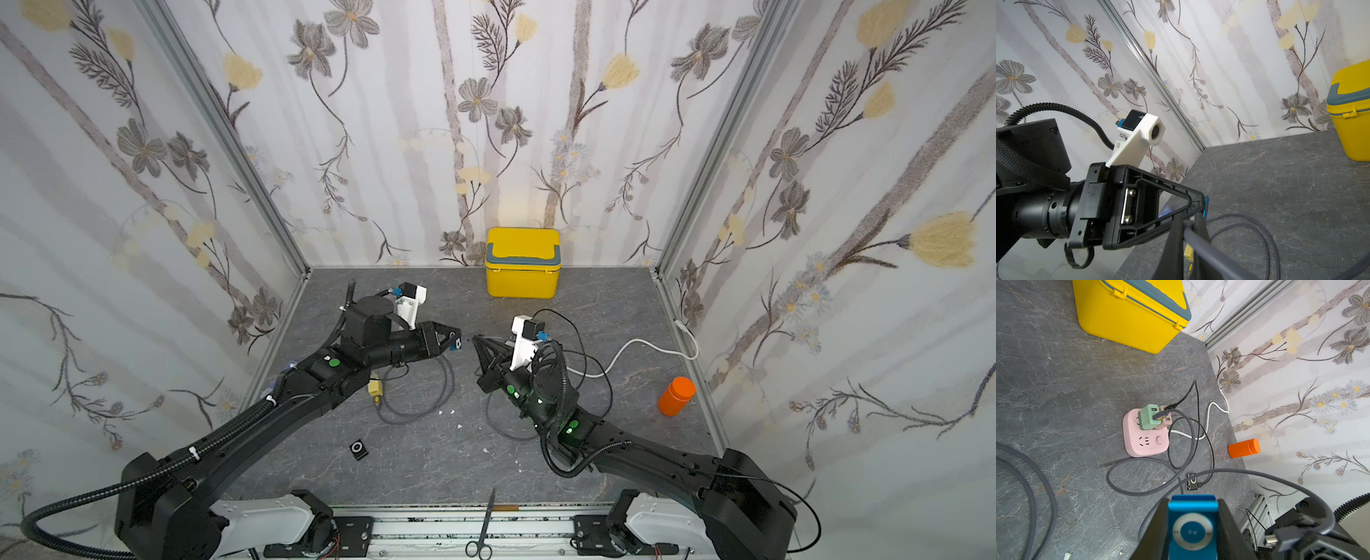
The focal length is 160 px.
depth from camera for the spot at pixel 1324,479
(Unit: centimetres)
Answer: about 57.2 cm
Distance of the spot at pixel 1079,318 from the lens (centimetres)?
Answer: about 34.3 cm
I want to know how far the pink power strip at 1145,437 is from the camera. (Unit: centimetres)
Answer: about 34.7 cm
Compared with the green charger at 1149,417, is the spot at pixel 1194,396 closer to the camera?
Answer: no
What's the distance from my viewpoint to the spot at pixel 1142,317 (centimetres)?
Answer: about 34.4 cm
